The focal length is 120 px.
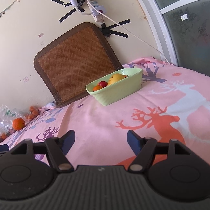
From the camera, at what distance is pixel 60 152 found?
0.231 feet

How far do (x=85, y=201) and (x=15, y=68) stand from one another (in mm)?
769

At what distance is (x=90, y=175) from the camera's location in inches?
1.97

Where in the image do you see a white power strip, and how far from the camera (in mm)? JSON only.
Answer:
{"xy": [98, 18], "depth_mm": 470}

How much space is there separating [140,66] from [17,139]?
662 mm

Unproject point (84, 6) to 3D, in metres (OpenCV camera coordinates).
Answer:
(-0.100, -0.508, 0.462)

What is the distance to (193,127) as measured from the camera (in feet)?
0.503

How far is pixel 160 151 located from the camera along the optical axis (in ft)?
0.280

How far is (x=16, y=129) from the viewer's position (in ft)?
1.589

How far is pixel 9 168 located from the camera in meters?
0.042

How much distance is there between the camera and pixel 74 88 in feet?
1.996

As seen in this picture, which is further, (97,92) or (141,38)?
(141,38)

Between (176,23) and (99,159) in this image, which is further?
(176,23)

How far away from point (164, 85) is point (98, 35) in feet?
1.332

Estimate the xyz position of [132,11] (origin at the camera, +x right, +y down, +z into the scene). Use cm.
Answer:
(15.3, -50.6, 49.7)

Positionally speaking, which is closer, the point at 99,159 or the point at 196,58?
the point at 99,159

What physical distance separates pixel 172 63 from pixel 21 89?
857mm

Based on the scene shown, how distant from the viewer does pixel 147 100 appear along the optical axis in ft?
0.909
